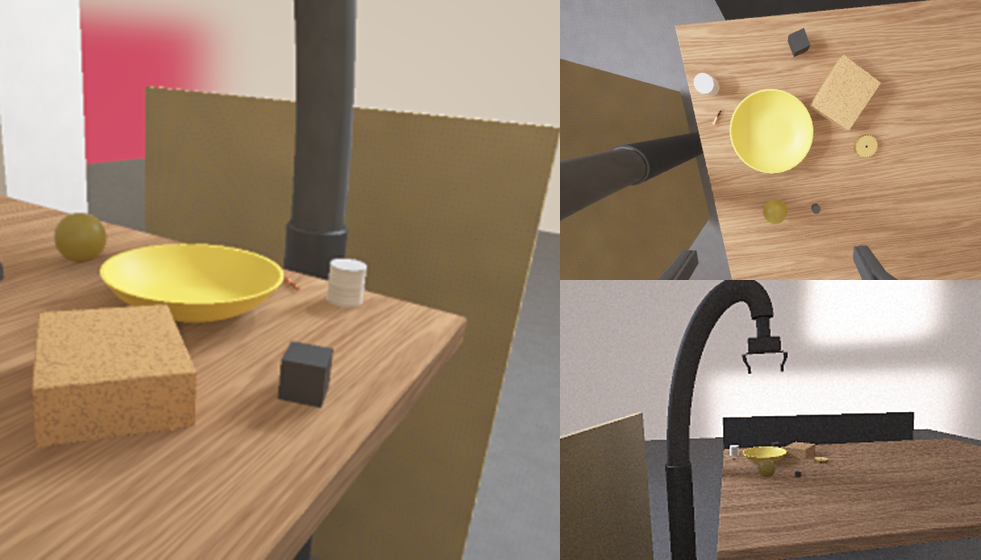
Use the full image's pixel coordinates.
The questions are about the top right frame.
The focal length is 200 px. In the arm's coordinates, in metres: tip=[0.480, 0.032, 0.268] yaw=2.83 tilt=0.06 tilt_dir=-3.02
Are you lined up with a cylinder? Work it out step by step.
Cylinder: at (706, 84)
Spot straight below the gripper: (776, 158)
Offset right in the image ≈ -0.127 m
Offset up in the image ≈ 0.155 m
Image right, in the arm's axes = (cos(yaw), sin(yaw)) = (cos(2.83), sin(2.83)) = (-0.952, 0.307)
Image up, in the arm's axes = (-sin(yaw), cos(yaw)) = (-0.307, -0.952)
Move = offset right × image right + offset up × image up = -0.127 × (-0.952, 0.307) + 0.155 × (-0.307, -0.952) = (0.073, -0.187) m
Target = tip + move = (0.480, 0.032) + (0.073, -0.187) = (0.553, -0.155) m
Distance to move = √(0.073² + (-0.187)²) = 0.201 m
Lined up (within 0.02 m)? 0.201 ≥ 0.02, so no
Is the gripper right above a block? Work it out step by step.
Block: at (798, 42)
Spot straight below the gripper: (776, 158)
Offset right in the image ≈ 0.052 m
Offset up in the image ≈ 0.229 m
Image right, in the arm's axes = (cos(yaw), sin(yaw)) = (cos(2.83), sin(2.83)) = (-0.952, 0.307)
Image up, in the arm's axes = (-sin(yaw), cos(yaw)) = (-0.307, -0.952)
Move = offset right × image right + offset up × image up = 0.052 × (-0.952, 0.307) + 0.229 × (-0.307, -0.952) = (-0.120, -0.202) m
Target = tip + move = (0.480, 0.032) + (-0.120, -0.202) = (0.360, -0.170) m
Distance to move = √((-0.120)² + (-0.202)²) = 0.235 m
Lined up (within 0.02 m)? 0.235 ≥ 0.02, so no
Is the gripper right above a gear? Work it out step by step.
Gear: at (865, 146)
Spot straight below the gripper: (776, 158)
Offset right in the image ≈ 0.204 m
Offset up in the image ≈ 0.022 m
Image right, in the arm's axes = (cos(yaw), sin(yaw)) = (cos(2.83), sin(2.83)) = (-0.952, 0.307)
Image up, in the arm's axes = (-sin(yaw), cos(yaw)) = (-0.307, -0.952)
Move = offset right × image right + offset up × image up = 0.204 × (-0.952, 0.307) + 0.022 × (-0.307, -0.952) = (-0.201, 0.042) m
Target = tip + move = (0.480, 0.032) + (-0.201, 0.042) = (0.279, 0.074) m
Distance to move = √((-0.201)² + 0.042²) = 0.205 m
Lined up (within 0.02 m)? 0.205 ≥ 0.02, so no
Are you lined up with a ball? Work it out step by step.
Ball: at (774, 212)
Spot straight below the gripper: (776, 158)
Offset right in the image ≈ -0.007 m
Offset up in the image ≈ -0.111 m
Image right, in the arm's axes = (cos(yaw), sin(yaw)) = (cos(2.83), sin(2.83)) = (-0.952, 0.307)
Image up, in the arm's axes = (-sin(yaw), cos(yaw)) = (-0.307, -0.952)
Move = offset right × image right + offset up × image up = -0.007 × (-0.952, 0.307) + (-0.111) × (-0.307, -0.952) = (0.041, 0.104) m
Target = tip + move = (0.480, 0.032) + (0.041, 0.104) = (0.521, 0.136) m
Distance to move = √(0.041² + 0.104²) = 0.112 m
Lined up (within 0.02 m)? 0.112 ≥ 0.02, so no
